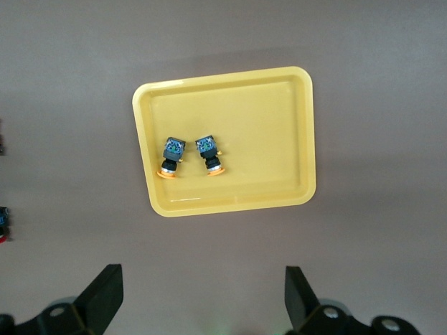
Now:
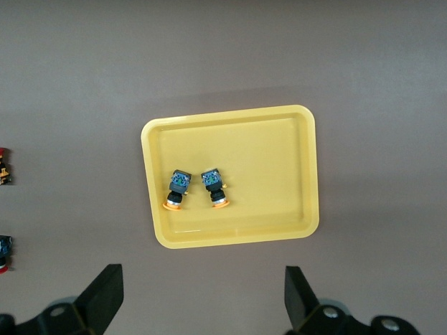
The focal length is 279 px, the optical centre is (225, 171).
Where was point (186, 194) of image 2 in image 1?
[180, 161]
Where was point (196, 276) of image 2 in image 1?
[193, 244]
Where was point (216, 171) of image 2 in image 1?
[210, 137]
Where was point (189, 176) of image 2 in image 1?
[183, 143]
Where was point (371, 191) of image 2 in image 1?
[369, 157]
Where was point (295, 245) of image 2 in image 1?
[291, 212]
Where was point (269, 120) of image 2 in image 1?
[265, 83]
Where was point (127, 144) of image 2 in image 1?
[119, 111]
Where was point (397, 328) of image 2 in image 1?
on the gripper
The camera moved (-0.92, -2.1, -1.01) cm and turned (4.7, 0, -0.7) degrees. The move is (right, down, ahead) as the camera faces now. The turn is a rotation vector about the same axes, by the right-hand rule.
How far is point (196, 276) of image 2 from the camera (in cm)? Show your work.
Same point in image 1: (193, 244)
Lens distortion: small
Without the rotation = (193, 244) rotated by (-4.7, 0, 0.7) degrees = (191, 269)
Shift in y = 269 - 276 = -7 px, too small to triangulate
Depth ≈ 60.8 cm
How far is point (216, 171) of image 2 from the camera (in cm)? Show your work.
Same point in image 1: (210, 137)
Lens distortion: small
Without the rotation = (210, 137) rotated by (-4.7, 0, 0.7) degrees = (210, 160)
Shift in y = 160 - 171 = -11 px
Pixels from centre = 160 - 171 = -11 px
Depth = (focal length × move down - pixels from centre × move ahead) / shift = (279 × (-2.1) - (-11) × (-1.01)) / (-11) = (-585.9 - 11.11) / (-11) = -597.01 / (-11) = 54.3 cm
